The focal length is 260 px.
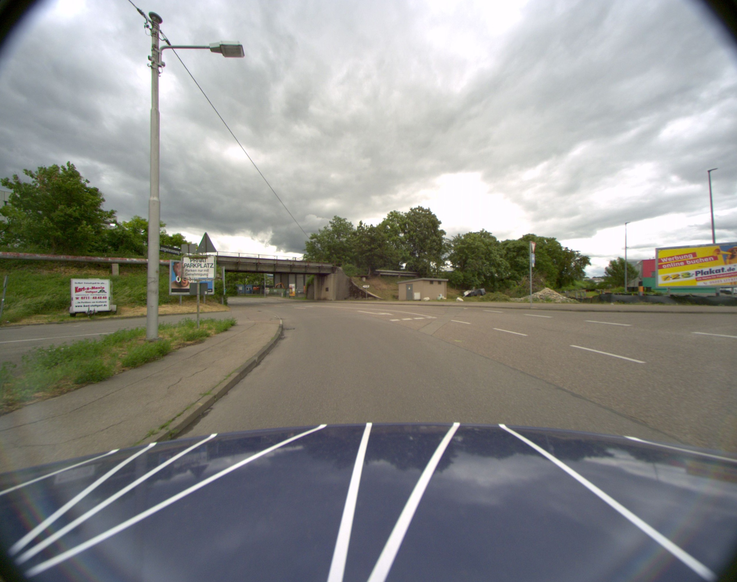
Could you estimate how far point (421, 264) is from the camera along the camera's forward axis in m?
50.4

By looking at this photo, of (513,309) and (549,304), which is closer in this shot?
(513,309)

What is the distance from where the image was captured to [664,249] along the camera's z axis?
18113 mm

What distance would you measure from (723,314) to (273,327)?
2134 cm

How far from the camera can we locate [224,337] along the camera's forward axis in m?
9.30

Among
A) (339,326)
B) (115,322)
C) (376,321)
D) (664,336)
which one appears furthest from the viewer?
(115,322)

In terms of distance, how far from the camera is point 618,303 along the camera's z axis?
58.8 ft

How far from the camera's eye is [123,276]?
75.1 feet

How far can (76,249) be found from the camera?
72.9 ft

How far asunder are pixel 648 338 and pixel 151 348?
43.6 ft

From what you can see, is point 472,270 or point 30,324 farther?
point 472,270

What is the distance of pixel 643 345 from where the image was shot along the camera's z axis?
21.1ft

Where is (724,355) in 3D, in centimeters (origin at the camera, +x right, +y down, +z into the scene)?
(731, 127, 534)

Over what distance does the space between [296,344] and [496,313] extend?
38.5 feet

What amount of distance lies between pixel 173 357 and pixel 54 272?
987 inches

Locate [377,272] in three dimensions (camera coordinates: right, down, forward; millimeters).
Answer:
(1375, -3855, 46179)

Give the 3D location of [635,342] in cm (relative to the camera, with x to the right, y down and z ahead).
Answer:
(698, 128, 680)

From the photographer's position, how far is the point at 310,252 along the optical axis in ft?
163

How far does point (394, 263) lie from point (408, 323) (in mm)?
33704

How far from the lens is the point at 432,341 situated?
8.15 m

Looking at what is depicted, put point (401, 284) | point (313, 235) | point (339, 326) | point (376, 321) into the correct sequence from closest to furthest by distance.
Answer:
point (339, 326), point (376, 321), point (401, 284), point (313, 235)

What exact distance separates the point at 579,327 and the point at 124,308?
27.3 m
